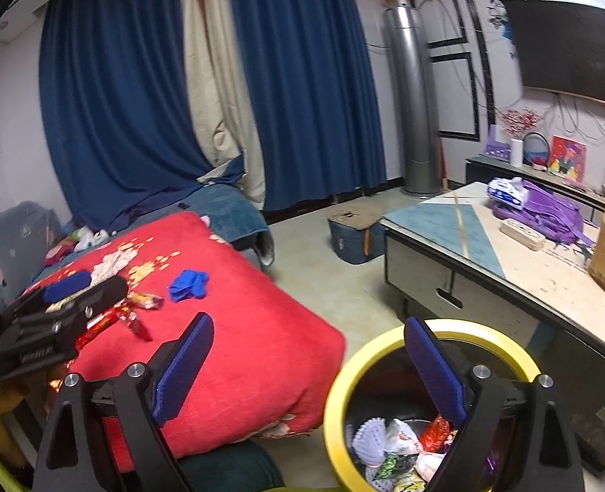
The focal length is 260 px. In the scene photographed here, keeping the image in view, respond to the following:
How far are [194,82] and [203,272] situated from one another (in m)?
1.608

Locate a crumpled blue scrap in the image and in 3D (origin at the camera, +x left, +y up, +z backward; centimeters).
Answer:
(188, 285), at (17.2, -5.9, -35.8)

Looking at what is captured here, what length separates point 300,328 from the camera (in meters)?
0.286

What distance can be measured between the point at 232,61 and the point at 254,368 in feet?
6.230

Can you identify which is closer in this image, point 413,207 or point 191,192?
point 413,207

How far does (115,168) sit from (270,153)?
1169 millimetres

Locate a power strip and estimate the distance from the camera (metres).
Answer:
(524, 228), 0.557 metres

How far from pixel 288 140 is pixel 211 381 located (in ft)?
6.248

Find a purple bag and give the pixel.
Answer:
(551, 213)

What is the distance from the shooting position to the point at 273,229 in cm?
202.8

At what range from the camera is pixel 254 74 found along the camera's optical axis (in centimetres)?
157.9

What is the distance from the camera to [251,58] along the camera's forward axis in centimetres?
151.0

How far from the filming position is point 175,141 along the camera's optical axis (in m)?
1.552

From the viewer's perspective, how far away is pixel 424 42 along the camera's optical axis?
152.5cm

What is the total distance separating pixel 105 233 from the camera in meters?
1.182

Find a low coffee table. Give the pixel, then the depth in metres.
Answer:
(521,278), 0.440 metres

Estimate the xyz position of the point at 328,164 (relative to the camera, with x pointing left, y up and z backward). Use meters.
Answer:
(-0.210, 0.676, -2.056)

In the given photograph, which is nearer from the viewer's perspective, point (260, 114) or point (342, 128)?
point (260, 114)

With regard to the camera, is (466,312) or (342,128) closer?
(466,312)

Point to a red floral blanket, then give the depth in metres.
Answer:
(244,329), 0.279 metres

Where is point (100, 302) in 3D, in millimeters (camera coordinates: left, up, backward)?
(126, -35, -121)

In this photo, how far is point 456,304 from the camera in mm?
639
